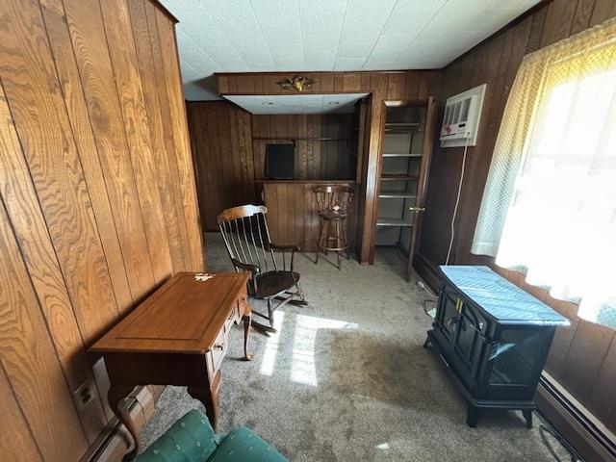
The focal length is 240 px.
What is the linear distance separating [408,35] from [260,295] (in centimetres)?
231

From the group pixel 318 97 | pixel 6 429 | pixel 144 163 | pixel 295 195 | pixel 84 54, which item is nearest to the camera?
pixel 6 429

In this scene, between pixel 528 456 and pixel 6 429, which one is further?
pixel 528 456

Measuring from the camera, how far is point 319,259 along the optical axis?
351 centimetres

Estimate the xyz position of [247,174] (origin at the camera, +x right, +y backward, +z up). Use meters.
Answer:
(-1.12, -4.56, 1.05)

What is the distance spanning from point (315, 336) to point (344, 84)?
263cm

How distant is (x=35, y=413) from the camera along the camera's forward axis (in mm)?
814

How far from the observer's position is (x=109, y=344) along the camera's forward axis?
948 millimetres

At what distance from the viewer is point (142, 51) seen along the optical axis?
4.43 ft

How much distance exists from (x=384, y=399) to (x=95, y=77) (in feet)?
7.21

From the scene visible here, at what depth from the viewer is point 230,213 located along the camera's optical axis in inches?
80.0

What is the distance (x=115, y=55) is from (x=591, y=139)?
2262 millimetres

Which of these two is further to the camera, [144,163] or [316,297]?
[316,297]

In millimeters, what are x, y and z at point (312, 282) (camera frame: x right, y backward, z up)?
(51, -2859, -601)

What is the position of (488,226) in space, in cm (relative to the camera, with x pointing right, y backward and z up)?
(130, -176, 3)

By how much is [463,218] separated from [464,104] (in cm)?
99

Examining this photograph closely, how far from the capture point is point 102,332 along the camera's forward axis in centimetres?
109

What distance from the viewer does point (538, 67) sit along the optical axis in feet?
4.62

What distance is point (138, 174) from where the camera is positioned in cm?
131

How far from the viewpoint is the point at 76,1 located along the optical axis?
973 mm

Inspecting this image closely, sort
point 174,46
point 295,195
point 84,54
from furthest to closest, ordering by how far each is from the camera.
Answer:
point 295,195, point 174,46, point 84,54

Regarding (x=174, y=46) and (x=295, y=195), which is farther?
(x=295, y=195)

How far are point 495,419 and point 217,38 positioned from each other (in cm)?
314
